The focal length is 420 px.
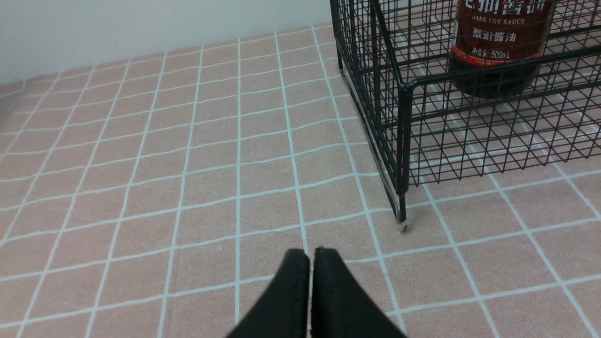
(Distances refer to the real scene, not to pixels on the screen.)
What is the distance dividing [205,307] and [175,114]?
247 mm

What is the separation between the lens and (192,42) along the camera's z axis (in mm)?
576

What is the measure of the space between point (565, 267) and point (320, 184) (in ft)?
0.590

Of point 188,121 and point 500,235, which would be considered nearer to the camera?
point 500,235

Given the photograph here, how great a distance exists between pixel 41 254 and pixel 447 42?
1.473 ft

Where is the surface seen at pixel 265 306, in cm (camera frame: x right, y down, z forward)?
(-0.7, 2.6, 8.4)

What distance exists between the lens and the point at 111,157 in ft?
1.384

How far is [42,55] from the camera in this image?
0.566m

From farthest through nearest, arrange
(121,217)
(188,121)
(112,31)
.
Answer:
(112,31), (188,121), (121,217)

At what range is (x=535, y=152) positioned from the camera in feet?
1.126

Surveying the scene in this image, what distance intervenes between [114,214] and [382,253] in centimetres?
22.6

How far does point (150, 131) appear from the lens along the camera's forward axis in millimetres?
445

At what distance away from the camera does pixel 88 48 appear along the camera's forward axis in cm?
56.6

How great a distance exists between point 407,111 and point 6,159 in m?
0.424

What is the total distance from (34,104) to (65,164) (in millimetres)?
156

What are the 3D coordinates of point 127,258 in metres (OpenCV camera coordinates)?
(-0.133, 0.064, 0.325)

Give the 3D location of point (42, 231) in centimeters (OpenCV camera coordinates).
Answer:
(-21.9, 4.8, 35.9)

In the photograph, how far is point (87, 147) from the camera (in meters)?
0.440

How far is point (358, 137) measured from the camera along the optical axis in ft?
1.276

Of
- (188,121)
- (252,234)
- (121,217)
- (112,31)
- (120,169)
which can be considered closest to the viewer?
(252,234)

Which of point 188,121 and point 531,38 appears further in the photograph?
point 188,121

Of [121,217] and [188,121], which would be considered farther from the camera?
[188,121]

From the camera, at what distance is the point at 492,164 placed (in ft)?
1.106
